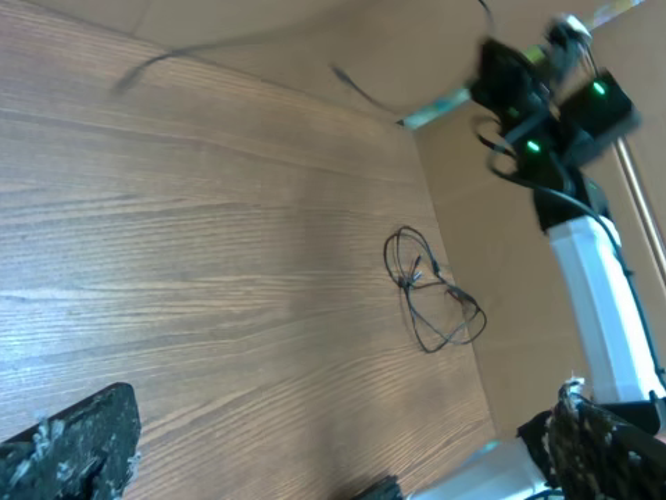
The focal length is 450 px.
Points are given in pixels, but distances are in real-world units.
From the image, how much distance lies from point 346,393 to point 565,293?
0.540m

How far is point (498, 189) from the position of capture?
41.54 inches

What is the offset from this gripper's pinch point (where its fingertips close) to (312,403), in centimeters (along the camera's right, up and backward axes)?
(-3.4, -20.8, -61.8)

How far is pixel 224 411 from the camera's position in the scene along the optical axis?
1.988 ft

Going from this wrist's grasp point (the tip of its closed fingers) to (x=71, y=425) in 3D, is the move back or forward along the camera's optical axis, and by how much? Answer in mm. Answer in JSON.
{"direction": "back", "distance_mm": 21}

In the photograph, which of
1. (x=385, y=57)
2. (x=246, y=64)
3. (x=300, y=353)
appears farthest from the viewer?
(x=385, y=57)

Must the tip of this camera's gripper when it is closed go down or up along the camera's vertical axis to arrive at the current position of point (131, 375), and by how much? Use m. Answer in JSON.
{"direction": "down", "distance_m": 0.115}

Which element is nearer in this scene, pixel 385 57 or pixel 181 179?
pixel 181 179

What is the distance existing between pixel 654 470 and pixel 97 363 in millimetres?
563

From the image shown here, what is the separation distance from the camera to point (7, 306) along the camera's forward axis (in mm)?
479

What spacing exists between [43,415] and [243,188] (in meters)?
0.415

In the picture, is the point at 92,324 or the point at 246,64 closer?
the point at 92,324

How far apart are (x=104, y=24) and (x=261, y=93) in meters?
0.274

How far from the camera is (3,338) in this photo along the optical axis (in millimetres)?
468

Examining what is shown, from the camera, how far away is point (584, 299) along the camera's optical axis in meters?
0.441

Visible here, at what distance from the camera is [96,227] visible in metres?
0.564

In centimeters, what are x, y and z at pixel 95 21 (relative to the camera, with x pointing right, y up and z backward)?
(-33.6, 32.3, -64.6)

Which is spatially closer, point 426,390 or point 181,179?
point 181,179

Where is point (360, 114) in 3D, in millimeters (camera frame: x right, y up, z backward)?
(64, 318, -1058)

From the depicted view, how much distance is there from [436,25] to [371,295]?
51.9 cm

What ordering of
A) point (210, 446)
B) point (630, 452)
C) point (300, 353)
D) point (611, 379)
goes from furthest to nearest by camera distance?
1. point (300, 353)
2. point (210, 446)
3. point (611, 379)
4. point (630, 452)

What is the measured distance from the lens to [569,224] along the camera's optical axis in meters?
0.453

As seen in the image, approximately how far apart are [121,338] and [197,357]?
0.101 meters

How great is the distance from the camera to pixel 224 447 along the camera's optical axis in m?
0.591

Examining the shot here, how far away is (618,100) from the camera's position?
0.441 m

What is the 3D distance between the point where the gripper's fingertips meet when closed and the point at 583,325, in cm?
42.6

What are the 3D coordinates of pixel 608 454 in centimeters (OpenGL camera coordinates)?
(4.6, -3.5, -7.3)
